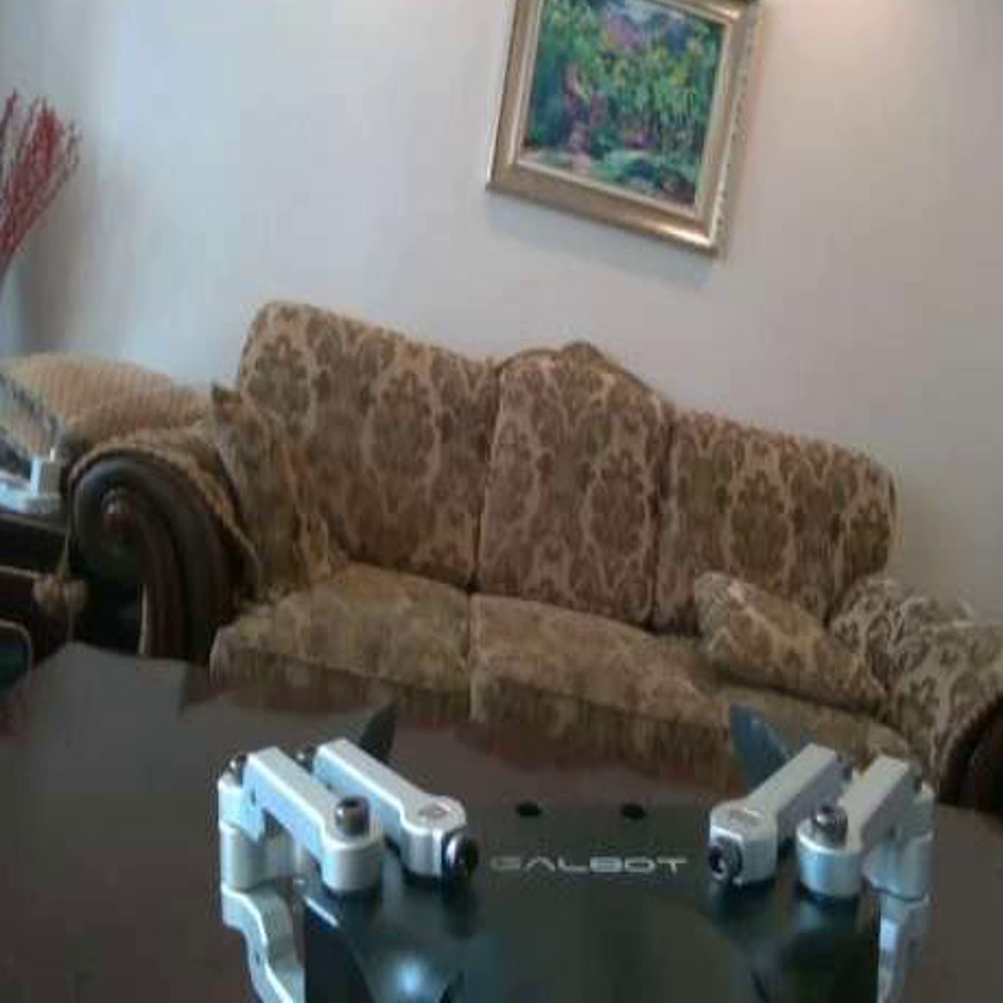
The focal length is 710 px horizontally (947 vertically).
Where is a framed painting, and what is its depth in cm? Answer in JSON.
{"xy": [630, 42], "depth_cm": 230.3}
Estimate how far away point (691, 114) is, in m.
2.34
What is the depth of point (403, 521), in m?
2.02
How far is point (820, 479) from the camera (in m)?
2.17
